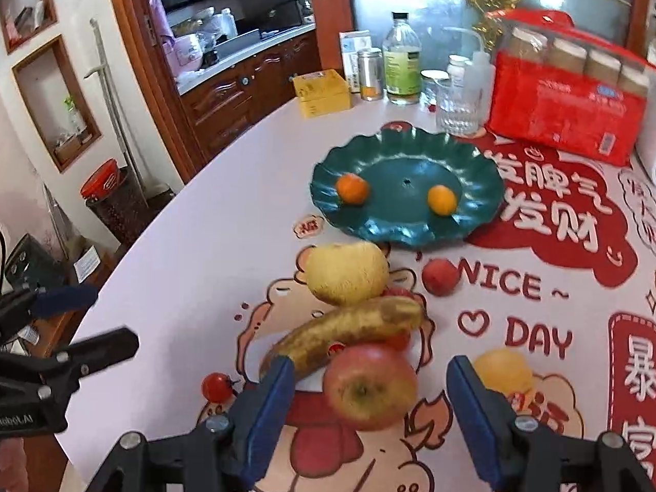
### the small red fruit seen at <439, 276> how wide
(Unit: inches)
1.3 inches

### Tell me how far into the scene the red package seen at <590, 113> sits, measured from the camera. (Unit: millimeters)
364 millimeters

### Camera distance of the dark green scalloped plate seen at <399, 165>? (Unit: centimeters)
41.7 centimeters

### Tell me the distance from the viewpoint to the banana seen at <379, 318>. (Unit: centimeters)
22.4 centimeters

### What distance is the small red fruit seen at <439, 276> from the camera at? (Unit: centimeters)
27.6 centimeters

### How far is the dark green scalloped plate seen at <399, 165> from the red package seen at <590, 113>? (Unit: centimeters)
33.9 centimeters

